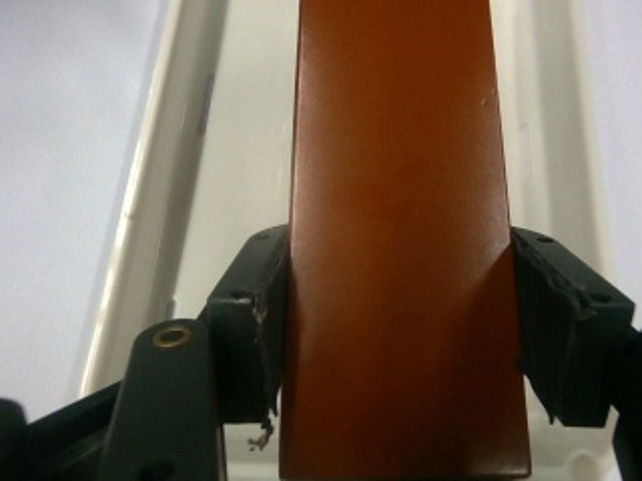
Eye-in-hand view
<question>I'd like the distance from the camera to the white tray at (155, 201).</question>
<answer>About 7.4 inches.</answer>
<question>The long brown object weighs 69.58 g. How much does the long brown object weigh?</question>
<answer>The long brown object weighs 69.58 g.</answer>
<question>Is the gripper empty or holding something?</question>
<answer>The gripper has an object between its jaws.</answer>
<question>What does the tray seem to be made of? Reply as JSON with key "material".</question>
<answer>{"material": "plastic"}</answer>
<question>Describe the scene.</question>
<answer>A long, smooth, reddish-brown block or box sits between two dark gripper jaws. Behind it is an off-white tray with raised edges, resting on a pale surface.</answer>
